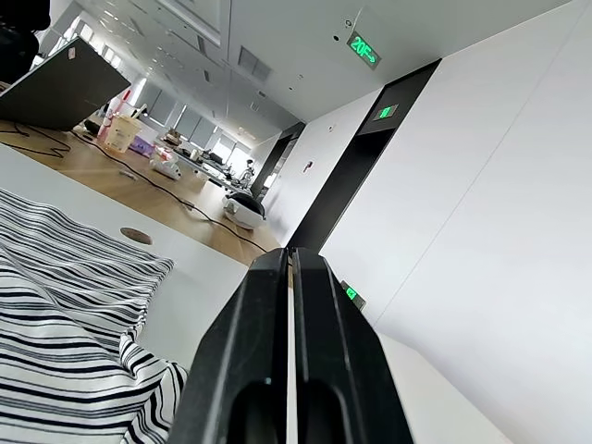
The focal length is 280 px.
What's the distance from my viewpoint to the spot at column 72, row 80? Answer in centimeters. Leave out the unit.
62.2
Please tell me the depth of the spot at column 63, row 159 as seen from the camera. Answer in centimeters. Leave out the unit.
57.1
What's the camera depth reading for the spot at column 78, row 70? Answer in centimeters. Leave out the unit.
60.3
